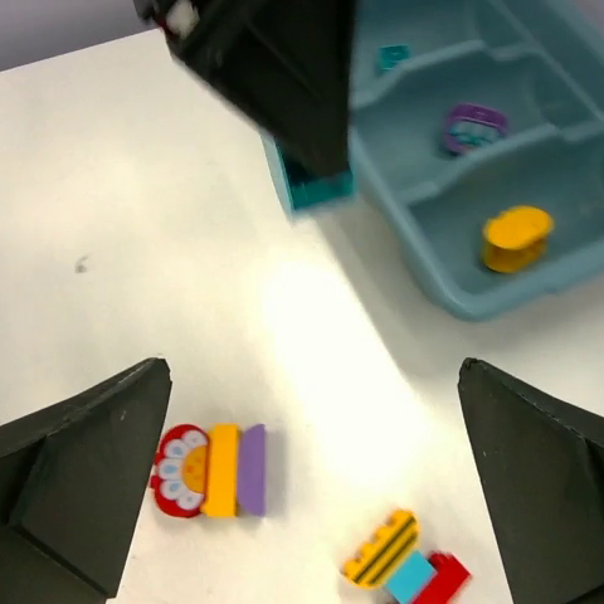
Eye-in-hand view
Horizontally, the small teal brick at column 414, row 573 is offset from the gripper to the right.
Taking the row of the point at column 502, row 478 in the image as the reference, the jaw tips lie above it.
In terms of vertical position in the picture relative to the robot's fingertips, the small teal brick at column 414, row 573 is further down.
